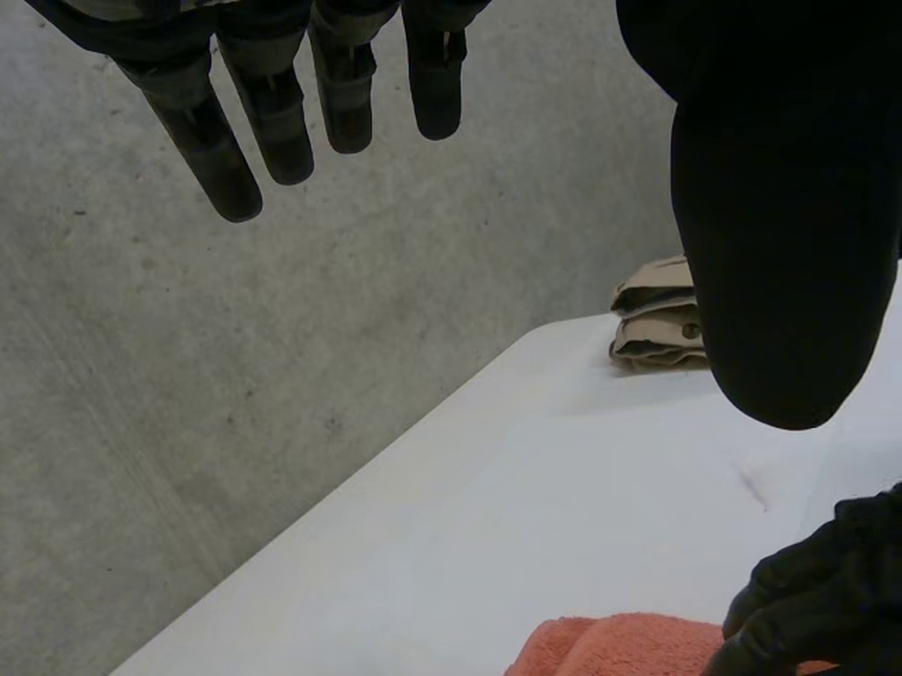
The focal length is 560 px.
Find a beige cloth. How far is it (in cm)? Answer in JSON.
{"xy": [658, 331], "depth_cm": 58.9}
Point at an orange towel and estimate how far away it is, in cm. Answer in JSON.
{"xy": [640, 644], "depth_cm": 26.4}
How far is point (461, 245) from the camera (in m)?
0.93
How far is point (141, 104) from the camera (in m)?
0.62
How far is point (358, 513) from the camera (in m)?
0.63
